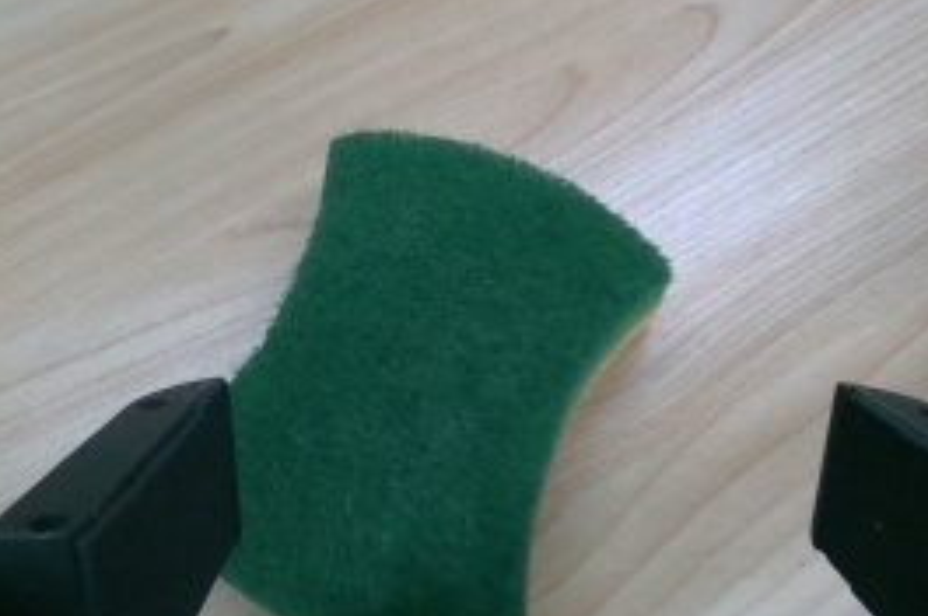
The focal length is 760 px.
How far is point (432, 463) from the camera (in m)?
0.14
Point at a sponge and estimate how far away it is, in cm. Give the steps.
Pixel: (474, 285)
Edges: (267, 338), (551, 448)
Size in the image = √((551 − 267)² + (448 − 338)²) = 305 px
Physical size ≈ 5.8 cm
Distance from the camera = focal length × physical size / size in the image = 760 × 5.8 / 305 = 14.5 cm
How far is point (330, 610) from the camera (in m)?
0.13
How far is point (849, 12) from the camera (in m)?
0.20
